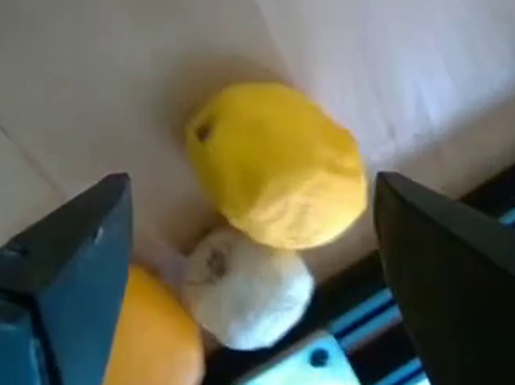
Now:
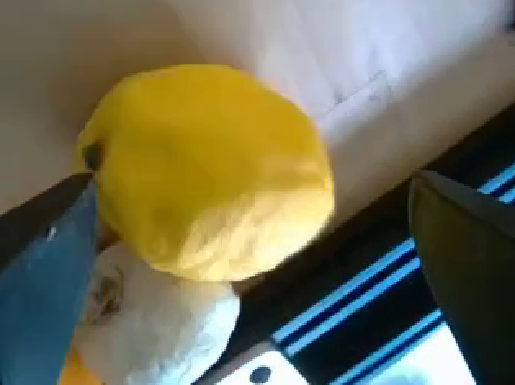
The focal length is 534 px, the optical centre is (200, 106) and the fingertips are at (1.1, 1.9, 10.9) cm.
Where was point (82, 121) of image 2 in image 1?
[195, 112]
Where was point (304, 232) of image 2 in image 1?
[345, 216]
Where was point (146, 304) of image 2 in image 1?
[246, 268]
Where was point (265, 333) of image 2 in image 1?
[325, 320]
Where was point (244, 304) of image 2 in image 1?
[317, 286]
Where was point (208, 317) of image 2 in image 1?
[293, 280]
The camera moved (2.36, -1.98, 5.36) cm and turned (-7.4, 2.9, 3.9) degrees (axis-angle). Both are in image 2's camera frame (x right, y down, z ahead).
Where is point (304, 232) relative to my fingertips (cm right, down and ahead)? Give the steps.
Match in image 1: (345, 216)
Lens distortion: small
Corrected for the turn = (345, 216) rotated by (7.4, -2.9, -3.9) degrees = (319, 136)
Parallax in y = 136 − 232 = -96 px
Pixels from centre = 136 − 106 = 30 px
Depth = (focal length × move down − pixels from centre × move ahead) / parallax = (534 × (-1.98) − 30 × 5.36) / (-96) = (-1057.32 − 160.8) / (-96) = -1218.12 / (-96) = 12.7 cm
Right of the camera = (x − centre x) × depth / focal length = (304 − 200) × 12.7 / 534 = 2.5 cm
Down from the camera = (y − centre y) × depth / focal length = (232 − 106) × 12.7 / 534 = 3.0 cm
From the fingertips = (right, down, depth) − fingertips = (2.5, 3.0, 12.7) − (1.1, 1.9, 10.9) = (1.4, 1.1, 1.8) cm
If I closed now, would that point be between the fingertips? maybe
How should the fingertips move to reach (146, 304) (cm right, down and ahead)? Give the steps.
Match in image 1: (246, 268)
Lens distortion: small
Corrected for the turn = (246, 268) rotated by (7.4, -2.9, -3.9) degrees = (226, 192)
Parallax in y = 192 − 304 = -112 px
Pixels from centre = 192 − 106 = 86 px
Depth = (focal length × move down − pixels from centre × move ahead) / parallax = (534 × (-1.98) − 86 × 5.36) / (-112) = (-1057.32 − 460.96) / (-112) = -1518.28 / (-112) = 13.6 cm
Right of the camera = (x − centre x) × depth / focal length = (146 − 200) × 13.6 / 534 = -1.4 cm
Down from the camera = (y − centre y) × depth / focal length = (304 − 106) × 13.6 / 534 = 5.0 cm
From the fingertips = (right, down, depth) − fingertips = (-1.4, 5.0, 13.6) − (1.1, 1.9, 10.9) = (-2.5, 3.1, 2.7) cm
If I closed now, would that point be between the fingertips? no
